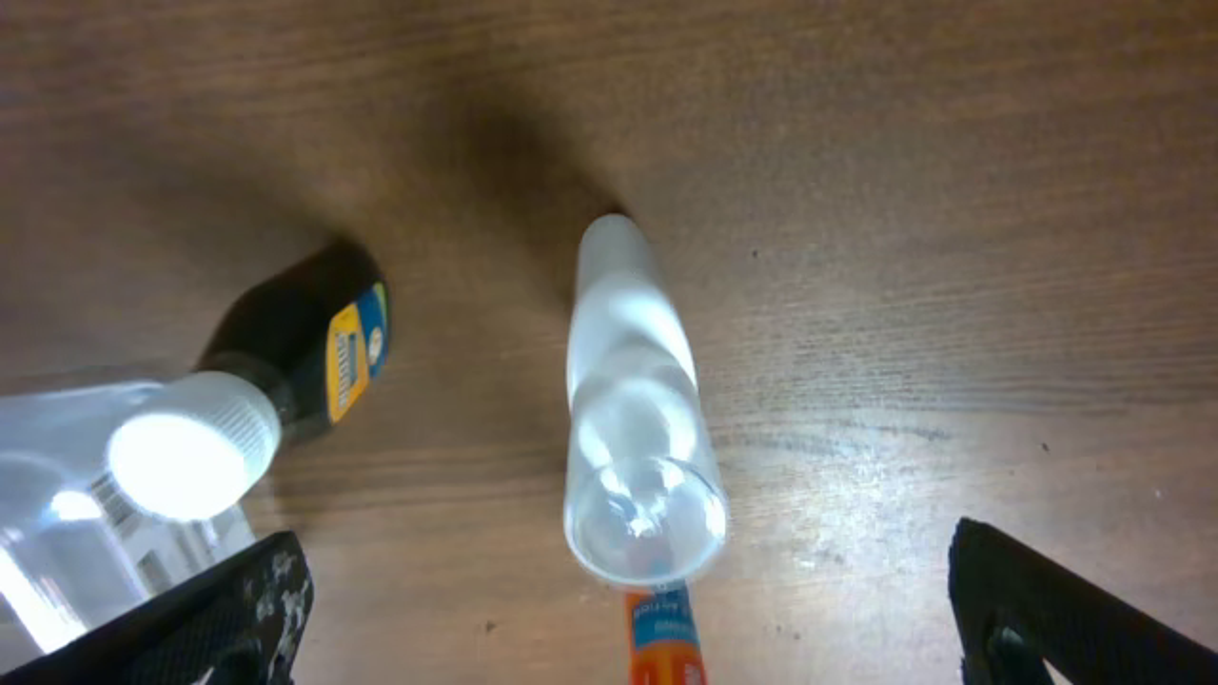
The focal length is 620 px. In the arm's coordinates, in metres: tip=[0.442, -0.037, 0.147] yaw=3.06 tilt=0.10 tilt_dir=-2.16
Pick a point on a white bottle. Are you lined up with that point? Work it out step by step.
White bottle: pixel (644, 507)
Spot straight below the gripper: (597, 477)
Gap right in the image ≈ 0.009 m
Gap up in the image ≈ -0.005 m
Image right, in the arm's axes = (cos(yaw), sin(yaw)) = (cos(3.06), sin(3.06)) = (-0.997, 0.082)
Image up, in the arm's axes = (-sin(yaw), cos(yaw)) = (-0.082, -0.997)
Move = gap right · image right + gap up · image up = 0.009 · (-0.997, 0.082) + (-0.005) · (-0.082, -0.997) = (-0.009, 0.006) m
Target = tip + move = (0.442, -0.037) + (-0.009, 0.006) = (0.433, -0.031) m
Distance to move = √((-0.009)² + 0.006²) = 0.011 m
Lined up (within 0.02 m)? 0.011 < 0.02, so yes
